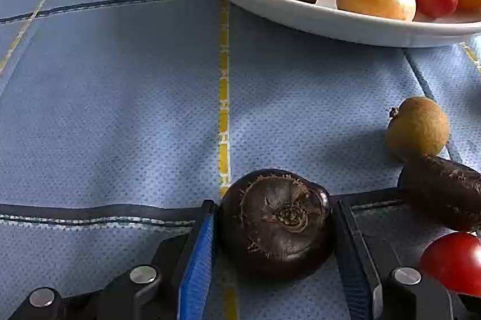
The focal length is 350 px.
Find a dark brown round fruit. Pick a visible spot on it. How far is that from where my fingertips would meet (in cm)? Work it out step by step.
Where the fingertips would meet: at (276, 212), depth ≈ 13.1 cm
Dark brown round fruit: at (275, 224), depth ≈ 10.5 cm
Forward = object depth − fingertip depth = 10.5 − 13.1 = -2.6 cm
Right of the fingertips ≈ 0.0 cm
Down from the fingertips ≈ -0.3 cm
Straight-line distance = √(forward² + right² + down²) = √((-2.6)² + 0.0² + (-0.3)²) = 2.6 cm
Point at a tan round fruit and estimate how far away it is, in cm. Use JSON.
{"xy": [418, 128], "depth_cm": 13.4}
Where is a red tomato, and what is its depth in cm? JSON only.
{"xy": [456, 263], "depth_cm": 9.7}
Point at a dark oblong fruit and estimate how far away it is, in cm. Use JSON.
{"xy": [452, 192], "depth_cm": 10.6}
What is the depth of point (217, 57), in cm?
18.7
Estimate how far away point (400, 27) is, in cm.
15.0
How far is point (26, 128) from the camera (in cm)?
15.0
